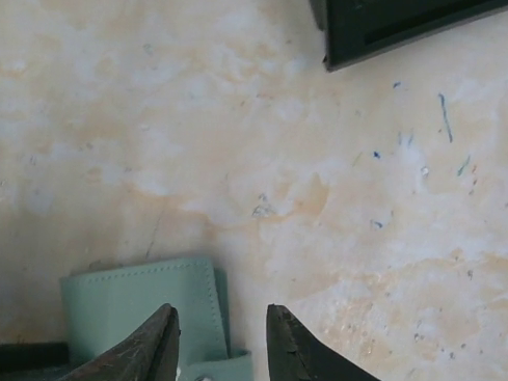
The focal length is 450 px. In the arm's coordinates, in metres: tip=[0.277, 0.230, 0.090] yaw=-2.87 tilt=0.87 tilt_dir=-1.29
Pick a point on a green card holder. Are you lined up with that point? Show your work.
Green card holder: at (111, 298)
Spot straight below the gripper: (227, 290)
Offset right in the picture ≈ -0.052 m
Offset up in the picture ≈ -0.002 m
Picture right, in the arm's axes = (cos(yaw), sin(yaw)) = (cos(-2.87), sin(-2.87)) = (-0.963, -0.268)
Picture up, in the arm's axes = (-sin(yaw), cos(yaw)) = (0.268, -0.963)
Move = offset right · picture right + offset up · picture up = -0.052 · (-0.963, -0.268) + (-0.002) · (0.268, -0.963) = (0.050, 0.016) m
New position = tip + move = (0.277, 0.230) + (0.050, 0.016) = (0.327, 0.246) m
Distance to move = √(0.050² + 0.016²) = 0.052 m
Lined up (within 0.02 m)? 0.052 ≥ 0.02, so no
